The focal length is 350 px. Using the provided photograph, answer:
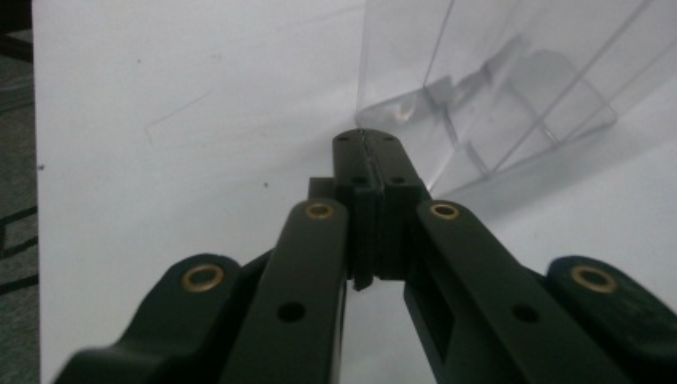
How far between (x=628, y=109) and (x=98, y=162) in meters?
0.258

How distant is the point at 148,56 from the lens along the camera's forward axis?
18.6 cm

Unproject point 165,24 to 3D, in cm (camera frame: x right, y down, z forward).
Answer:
(-9.9, -9.6, 19.7)

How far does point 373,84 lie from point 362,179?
104mm

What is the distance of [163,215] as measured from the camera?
146 mm

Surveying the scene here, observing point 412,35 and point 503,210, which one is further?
point 412,35

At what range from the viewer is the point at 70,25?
0.193 meters

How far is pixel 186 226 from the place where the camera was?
144mm

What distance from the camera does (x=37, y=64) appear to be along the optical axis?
0.180 meters

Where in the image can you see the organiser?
(496, 88)

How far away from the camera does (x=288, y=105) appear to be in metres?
0.174

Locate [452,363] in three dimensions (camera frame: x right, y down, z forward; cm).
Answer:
(2.2, 3.3, 6.6)

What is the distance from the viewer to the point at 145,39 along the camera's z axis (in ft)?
0.627

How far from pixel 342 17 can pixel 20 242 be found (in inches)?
35.52

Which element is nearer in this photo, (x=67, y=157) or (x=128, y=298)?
(x=128, y=298)

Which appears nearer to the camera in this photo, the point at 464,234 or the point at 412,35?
the point at 464,234

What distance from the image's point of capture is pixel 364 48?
0.193 metres

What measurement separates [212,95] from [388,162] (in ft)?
0.380
